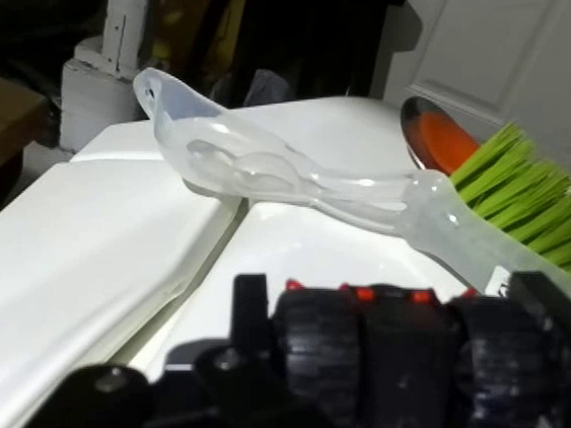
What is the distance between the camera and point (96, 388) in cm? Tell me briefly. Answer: Along the camera's viewing axis, point (96, 388) is 11.2 centimeters out.
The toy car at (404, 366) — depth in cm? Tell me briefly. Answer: In this image, the depth of the toy car at (404, 366) is roughly 14.1 centimeters.
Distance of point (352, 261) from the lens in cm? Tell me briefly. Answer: Relative to the camera, point (352, 261) sits at a depth of 29.7 centimeters.
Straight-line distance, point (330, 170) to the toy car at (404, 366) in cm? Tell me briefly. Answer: A string stretched from point (330, 170) to the toy car at (404, 366) would measure 18.2 centimeters.
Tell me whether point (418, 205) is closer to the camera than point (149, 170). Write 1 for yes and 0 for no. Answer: 1
